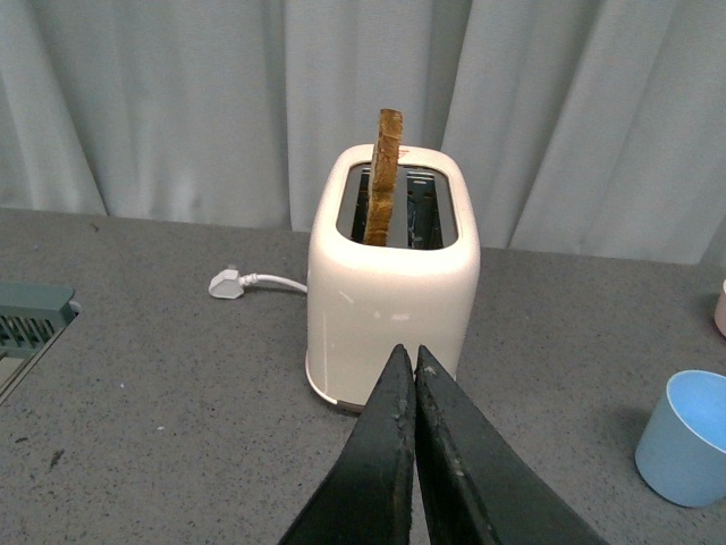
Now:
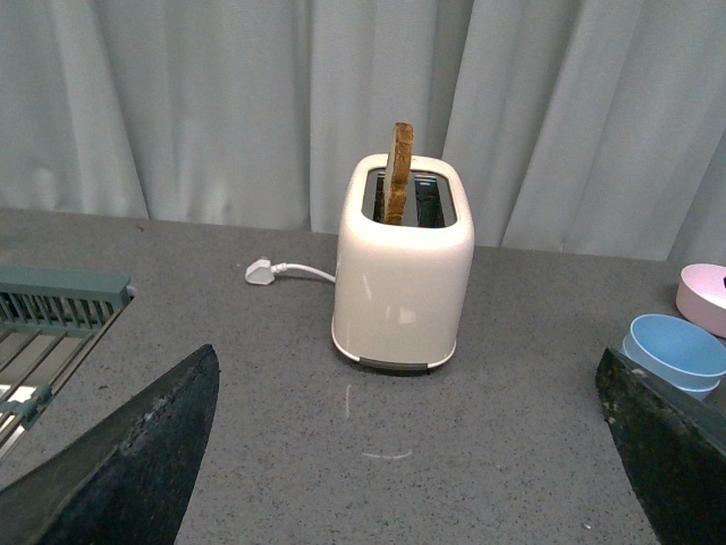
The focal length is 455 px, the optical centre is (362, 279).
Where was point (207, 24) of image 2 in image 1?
out of view
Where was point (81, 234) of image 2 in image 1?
[26, 235]
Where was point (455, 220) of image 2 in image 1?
[455, 236]
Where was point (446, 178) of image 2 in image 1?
[446, 176]
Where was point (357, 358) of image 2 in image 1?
[335, 401]
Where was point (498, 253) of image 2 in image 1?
[506, 257]
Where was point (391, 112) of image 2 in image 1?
[381, 95]
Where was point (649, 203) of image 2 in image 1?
[683, 200]
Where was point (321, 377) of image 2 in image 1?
[291, 422]
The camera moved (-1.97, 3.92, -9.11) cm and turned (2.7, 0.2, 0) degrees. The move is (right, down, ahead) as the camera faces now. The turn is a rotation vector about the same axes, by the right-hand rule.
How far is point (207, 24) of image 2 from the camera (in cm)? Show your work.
Match in image 1: out of view, so can't triangulate
Depth ≈ 58.2 cm
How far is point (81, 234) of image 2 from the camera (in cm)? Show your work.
Match in image 1: (26, 235)
Lens distortion: small
Without the rotation = (26, 235) rotated by (-2.7, -0.2, 0) degrees = (25, 256)
Parallax in x = 25 - 81 = -56 px
Pixels from centre = 25 - 362 = -337 px
Depth = (focal length · move right - pixels from centre · move ahead) / parallax = (455 · (-1.97) - (-337) · (-9.11)) / (-56) = (-896.35 - 3070.07) / (-56) = -3966.42 / (-56) = 70.8 cm
